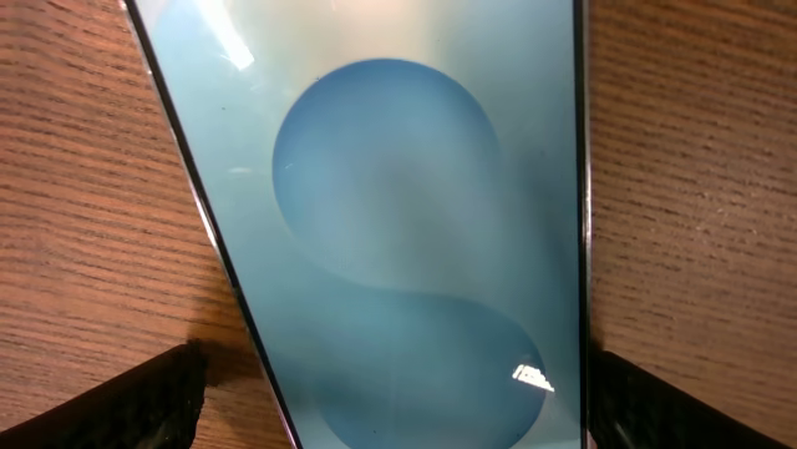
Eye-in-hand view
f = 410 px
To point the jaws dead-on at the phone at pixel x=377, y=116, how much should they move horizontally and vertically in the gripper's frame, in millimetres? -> Left by 3 mm, up by 57 mm.
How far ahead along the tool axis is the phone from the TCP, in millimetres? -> Roughly 6 mm.
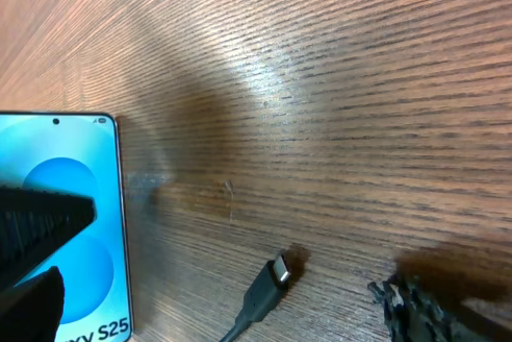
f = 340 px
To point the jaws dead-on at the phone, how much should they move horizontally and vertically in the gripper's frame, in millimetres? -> Left by 94 mm, up by 4 mm.
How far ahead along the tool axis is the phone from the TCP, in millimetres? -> Roughly 92 mm.
